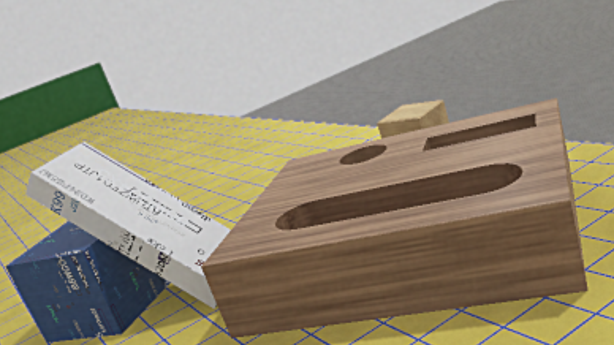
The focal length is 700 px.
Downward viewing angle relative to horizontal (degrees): 16
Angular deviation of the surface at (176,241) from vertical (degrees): 45
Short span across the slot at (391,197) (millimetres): 40
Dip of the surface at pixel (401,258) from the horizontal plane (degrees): 90
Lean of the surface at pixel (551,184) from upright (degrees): 90
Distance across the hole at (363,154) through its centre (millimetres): 34
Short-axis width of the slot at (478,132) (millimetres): 26
